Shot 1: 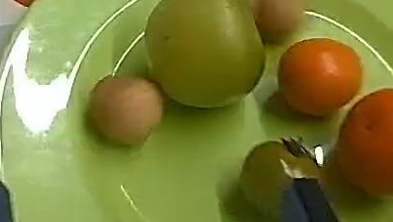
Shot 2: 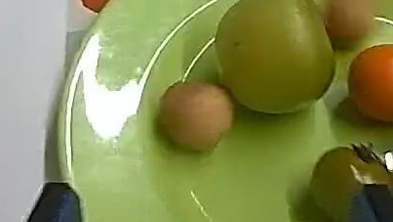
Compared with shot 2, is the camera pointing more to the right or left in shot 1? right
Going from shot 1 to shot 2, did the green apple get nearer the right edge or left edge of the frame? right edge
